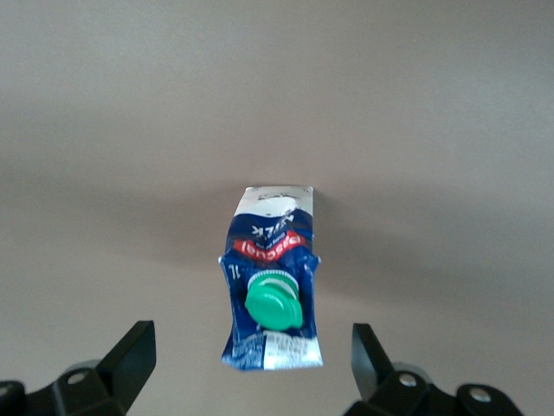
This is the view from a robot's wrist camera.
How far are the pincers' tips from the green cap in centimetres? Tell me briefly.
Approximately 2.9 centimeters.
